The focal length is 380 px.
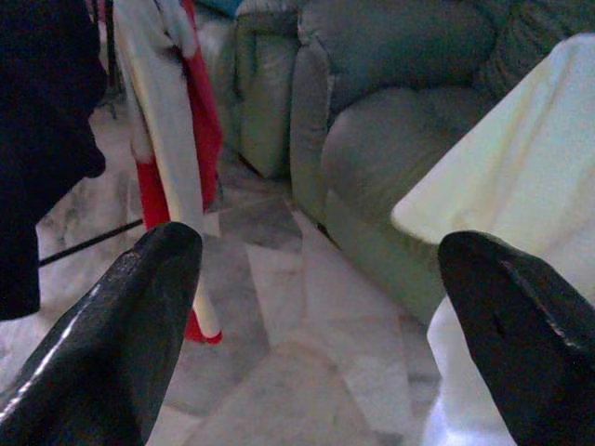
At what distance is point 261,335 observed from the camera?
0.827m

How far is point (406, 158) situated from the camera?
2.147 ft

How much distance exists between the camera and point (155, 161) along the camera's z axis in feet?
1.325

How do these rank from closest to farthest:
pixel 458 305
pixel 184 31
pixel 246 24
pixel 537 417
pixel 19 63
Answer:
pixel 537 417, pixel 458 305, pixel 19 63, pixel 184 31, pixel 246 24

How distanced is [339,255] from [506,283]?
0.937m

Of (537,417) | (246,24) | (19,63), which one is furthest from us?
(246,24)

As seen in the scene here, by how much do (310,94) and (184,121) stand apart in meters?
0.396

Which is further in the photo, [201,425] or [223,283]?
[223,283]

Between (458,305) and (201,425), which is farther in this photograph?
(201,425)

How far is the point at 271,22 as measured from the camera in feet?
2.770

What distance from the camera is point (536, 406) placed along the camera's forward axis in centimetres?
6.4

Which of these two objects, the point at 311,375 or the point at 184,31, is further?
the point at 311,375

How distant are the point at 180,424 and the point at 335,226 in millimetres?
511

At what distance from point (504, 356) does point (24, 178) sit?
42.1 cm

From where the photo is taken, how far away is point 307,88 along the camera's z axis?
0.814m

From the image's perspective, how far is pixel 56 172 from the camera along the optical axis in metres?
0.385

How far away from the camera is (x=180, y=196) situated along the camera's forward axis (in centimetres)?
43.9

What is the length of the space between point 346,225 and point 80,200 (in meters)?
0.743

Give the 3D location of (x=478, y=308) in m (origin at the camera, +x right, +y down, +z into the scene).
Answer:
(0.040, 0.019, 0.082)

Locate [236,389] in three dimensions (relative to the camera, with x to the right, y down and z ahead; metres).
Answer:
(-0.122, 0.327, 0.739)

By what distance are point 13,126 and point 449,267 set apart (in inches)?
15.39

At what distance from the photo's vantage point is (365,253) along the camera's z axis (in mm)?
834

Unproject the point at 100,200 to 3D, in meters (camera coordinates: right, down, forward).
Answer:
(-0.554, -0.068, 1.048)
